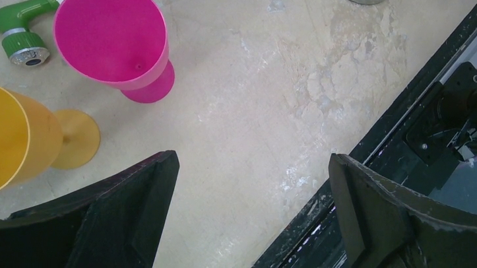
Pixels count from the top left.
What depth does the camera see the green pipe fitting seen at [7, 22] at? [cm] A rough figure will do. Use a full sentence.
Measured from the camera, the green pipe fitting seen at [7, 22] is 32 centimetres away.
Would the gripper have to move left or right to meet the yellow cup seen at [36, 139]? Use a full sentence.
To grasp the yellow cup seen at [36, 139], the jaws have to slide left.
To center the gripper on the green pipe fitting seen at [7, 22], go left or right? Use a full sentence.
In this image, the green pipe fitting seen at [7, 22] sits on the gripper's left.
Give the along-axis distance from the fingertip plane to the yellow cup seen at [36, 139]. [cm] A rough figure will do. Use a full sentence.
Looking down the gripper's axis, the fingertips are behind the yellow cup seen at [36, 139] by 5 centimetres.
